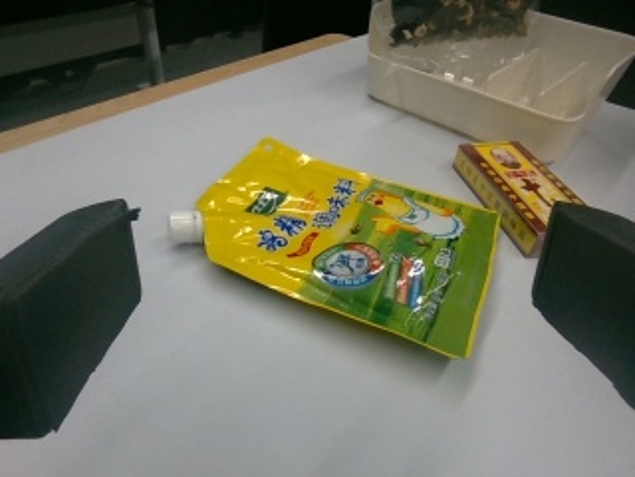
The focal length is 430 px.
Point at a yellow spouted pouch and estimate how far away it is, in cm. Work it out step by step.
Position in the image: (376, 249)
Endpoints: (203, 194), (487, 289)
Apparent size = √((487 − 203)² + (289 − 194)²) = 299 px
Actual size ≈ 20.1 cm
Distance = focal length × actual size ÷ apparent size = 430 × 20.1 ÷ 299 = 28.9 cm
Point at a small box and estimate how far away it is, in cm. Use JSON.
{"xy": [514, 185], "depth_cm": 33.1}
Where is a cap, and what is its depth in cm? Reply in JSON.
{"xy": [185, 219], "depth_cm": 27.6}
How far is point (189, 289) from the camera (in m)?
0.26
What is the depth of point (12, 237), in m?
0.28
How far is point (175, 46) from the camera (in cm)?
235.7
